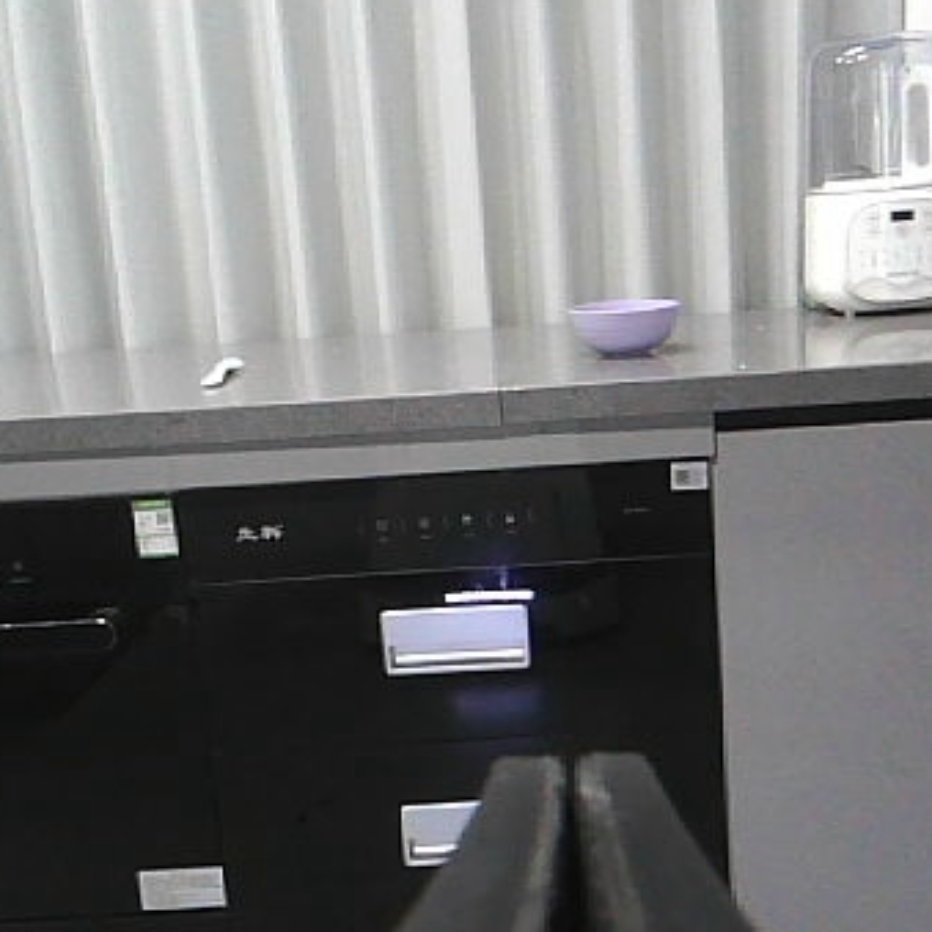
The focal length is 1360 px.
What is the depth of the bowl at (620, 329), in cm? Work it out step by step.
Physical size: about 11.8 cm
Edge pixels: (573, 329), (674, 329)
Apparent size = 674 - 573 = 101 px
Distance = focal length * physical size / apparent size = 1360 * 11.8 / 101 = 158.9 cm
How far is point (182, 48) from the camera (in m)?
1.963
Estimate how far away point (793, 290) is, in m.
2.027
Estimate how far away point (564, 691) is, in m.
1.523
